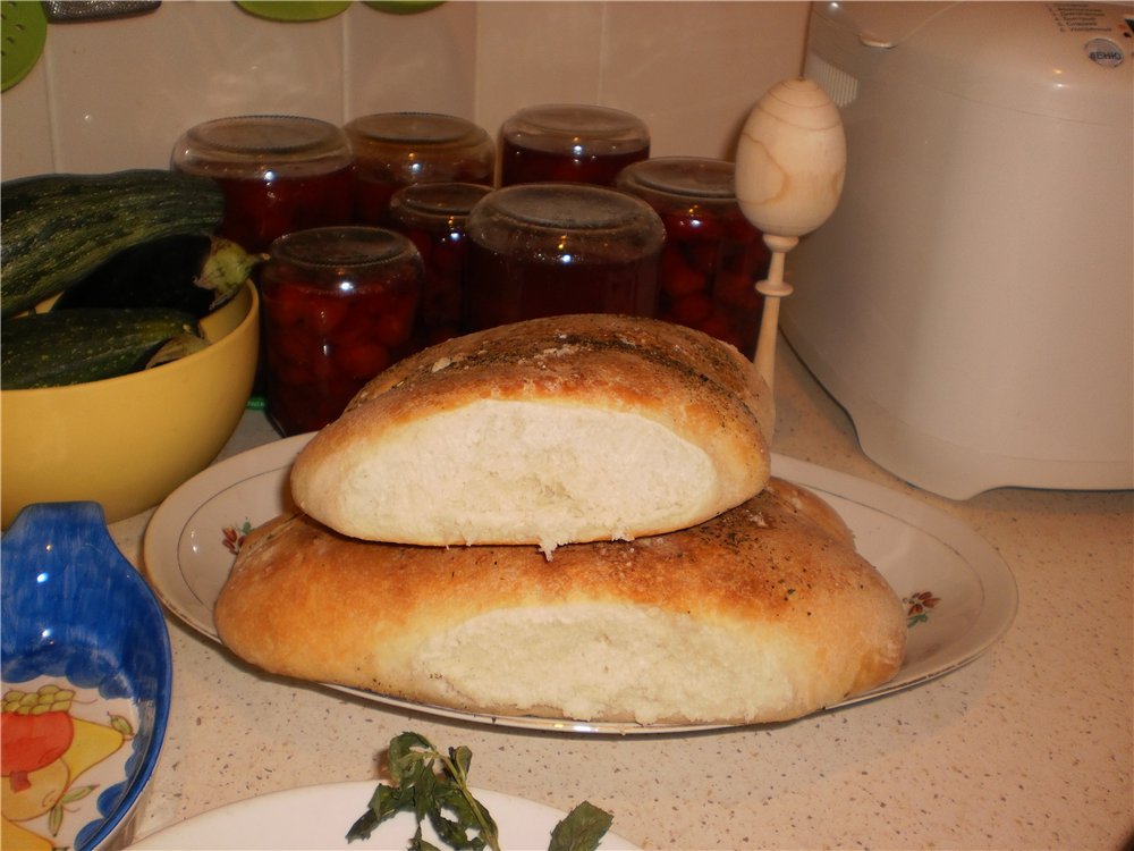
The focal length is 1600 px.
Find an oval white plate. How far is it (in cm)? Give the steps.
Pixel: (878, 523)
Edges: (150, 537), (1014, 591)
Span in pixels = sqrt((1014 - 150)^2 + (591 - 537)^2) = 866 px
True span ≈ 38.2 cm
Depth = focal length * true span / span in pixels = 1600 * 38.2 / 866 = 70.6 cm
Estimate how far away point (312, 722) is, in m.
0.645
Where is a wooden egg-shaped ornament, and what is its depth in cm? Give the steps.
Pixel: (790, 159)
Edges: (780, 235), (802, 77)
Span in pixels = sqrt((802 - 780)^2 + (235 - 77)^2) = 160 px
True span ≈ 7.9 cm
Depth = focal length * true span / span in pixels = 1600 * 7.9 / 160 = 79.0 cm
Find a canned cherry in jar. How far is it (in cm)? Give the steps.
Pixel: (335, 318)
Edges: (282, 431), (375, 229)
Span in pixels = sqrt((375 - 282)^2 + (431 - 229)^2) = 222 px
True span ≈ 10.8 cm
Depth = focal length * true span / span in pixels = 1600 * 10.8 / 222 = 77.8 cm
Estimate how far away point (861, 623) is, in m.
0.628
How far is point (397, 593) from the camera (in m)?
0.612
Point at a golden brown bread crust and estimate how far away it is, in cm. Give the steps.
Pixel: (668, 582)
Edges: (220, 616), (900, 622)
Span in pixels = sqrt((900 - 220)^2 + (622 - 616)^2) = 680 px
True span ≈ 25.9 cm
Depth = focal length * true span / span in pixels = 1600 * 25.9 / 680 = 60.9 cm
